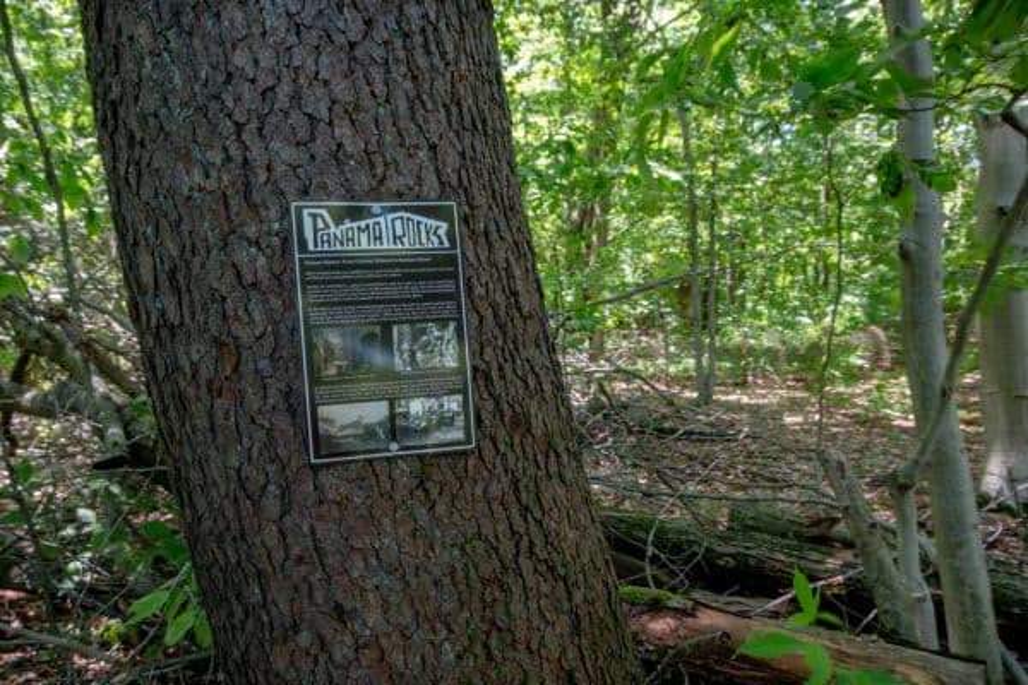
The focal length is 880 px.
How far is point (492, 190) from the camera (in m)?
1.390
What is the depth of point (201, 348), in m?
1.274
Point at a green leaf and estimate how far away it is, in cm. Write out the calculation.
Position in the image: (771, 646)
Edge pixels: (735, 651), (807, 643)
Apparent size = √((807 - 735)² + (651 - 643)²) = 72 px
True size ≈ 11.0 cm
Depth = focal length · true size / apparent size = 880 · 11.0 / 72 = 134.4 cm
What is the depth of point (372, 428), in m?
1.295
